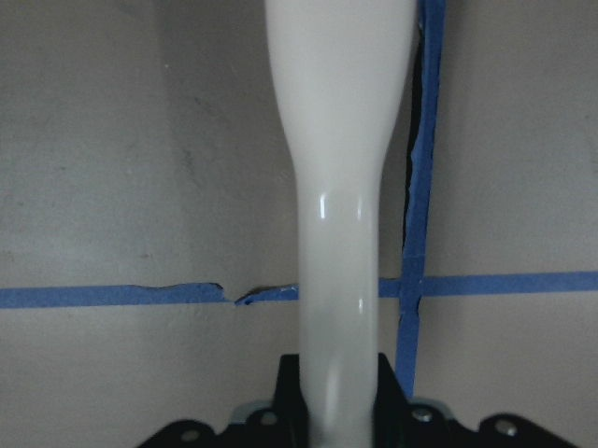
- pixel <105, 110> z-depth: 0.16 m
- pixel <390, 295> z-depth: 0.19 m
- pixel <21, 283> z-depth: 0.19 m
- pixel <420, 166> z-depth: 0.17 m
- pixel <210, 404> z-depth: 0.22 m
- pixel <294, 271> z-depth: 0.19 m
